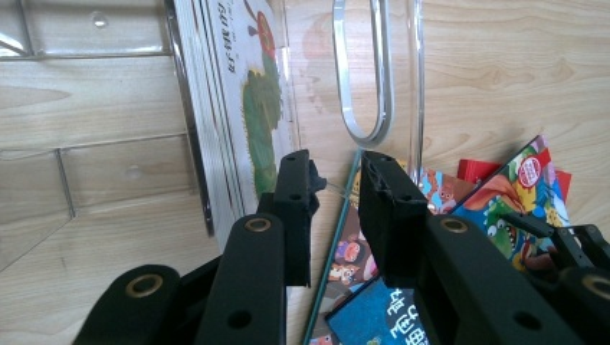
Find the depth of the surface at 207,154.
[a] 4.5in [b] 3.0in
[a]
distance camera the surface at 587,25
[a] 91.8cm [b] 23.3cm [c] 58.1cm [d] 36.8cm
[d]
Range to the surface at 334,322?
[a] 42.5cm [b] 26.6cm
[b]
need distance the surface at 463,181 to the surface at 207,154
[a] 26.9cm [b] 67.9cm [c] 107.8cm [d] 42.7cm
[a]
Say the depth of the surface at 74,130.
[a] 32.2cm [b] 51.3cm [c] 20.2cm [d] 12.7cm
[c]
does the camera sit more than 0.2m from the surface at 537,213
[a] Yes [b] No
[a]
